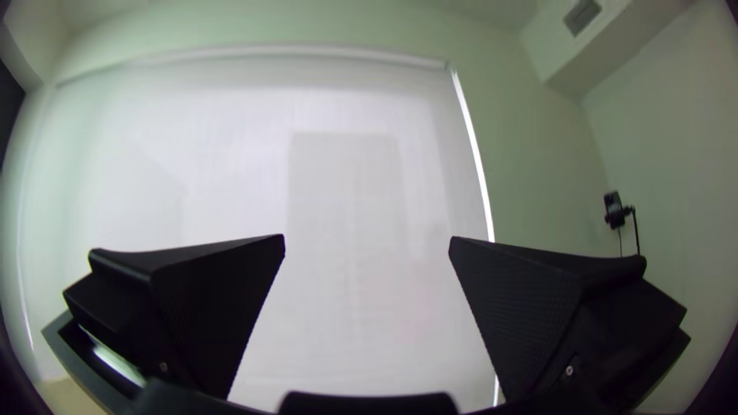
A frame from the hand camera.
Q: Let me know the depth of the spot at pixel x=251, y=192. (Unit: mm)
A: approx. 616 millimetres
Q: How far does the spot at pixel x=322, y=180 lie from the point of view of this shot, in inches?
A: approx. 26.4 inches
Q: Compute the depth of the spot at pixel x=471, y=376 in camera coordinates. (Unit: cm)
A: approx. 55.5 centimetres
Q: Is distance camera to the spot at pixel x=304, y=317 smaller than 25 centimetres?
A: no
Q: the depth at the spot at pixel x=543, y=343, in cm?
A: approx. 4.5 centimetres
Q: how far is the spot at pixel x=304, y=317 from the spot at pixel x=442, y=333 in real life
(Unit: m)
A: approx. 0.361 metres
